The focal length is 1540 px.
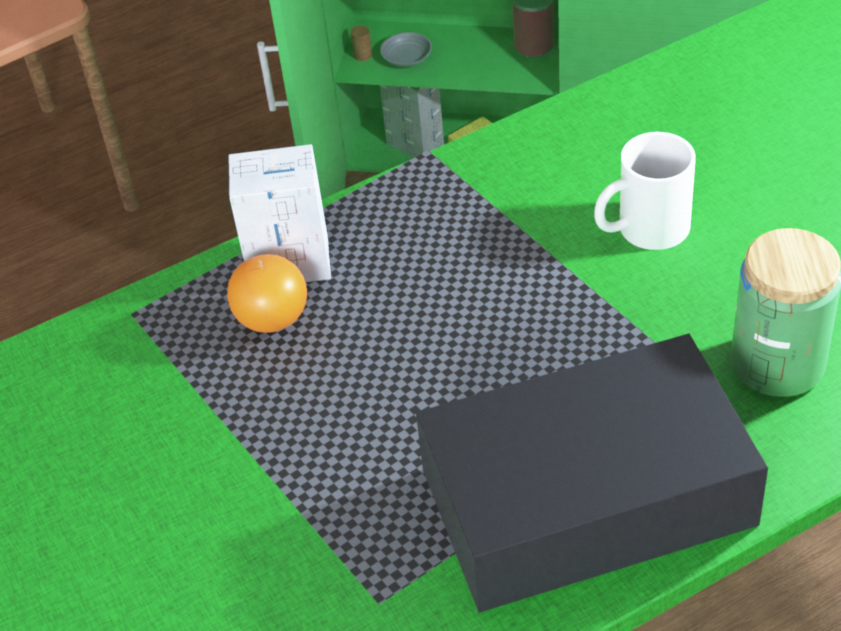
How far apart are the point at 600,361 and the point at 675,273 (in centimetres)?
22.3

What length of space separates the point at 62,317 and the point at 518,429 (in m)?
0.523

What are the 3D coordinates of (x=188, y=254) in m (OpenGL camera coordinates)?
(-0.435, 0.114, -2.892)

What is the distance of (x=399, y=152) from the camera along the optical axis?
3.030 metres

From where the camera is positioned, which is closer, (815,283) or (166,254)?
(815,283)

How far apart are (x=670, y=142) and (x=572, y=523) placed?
18.62 inches

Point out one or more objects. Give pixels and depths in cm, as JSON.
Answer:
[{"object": "mug", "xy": [650, 200], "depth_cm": 152.7}]

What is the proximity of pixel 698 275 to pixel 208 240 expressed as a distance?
1.530 meters

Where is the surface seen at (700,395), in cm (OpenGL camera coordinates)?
(24.2, -6.9, -133.5)

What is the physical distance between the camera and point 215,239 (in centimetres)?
291.4

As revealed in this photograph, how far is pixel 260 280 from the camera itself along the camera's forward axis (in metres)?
1.491

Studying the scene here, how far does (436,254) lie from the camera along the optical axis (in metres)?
1.595

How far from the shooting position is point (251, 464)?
4.690 ft

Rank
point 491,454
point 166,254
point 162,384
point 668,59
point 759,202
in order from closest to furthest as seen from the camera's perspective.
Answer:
1. point 491,454
2. point 162,384
3. point 759,202
4. point 668,59
5. point 166,254

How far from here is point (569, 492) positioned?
1.277 metres

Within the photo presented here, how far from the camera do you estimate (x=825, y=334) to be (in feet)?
4.533

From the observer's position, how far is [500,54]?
2.863m

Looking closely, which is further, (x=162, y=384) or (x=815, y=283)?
(x=162, y=384)
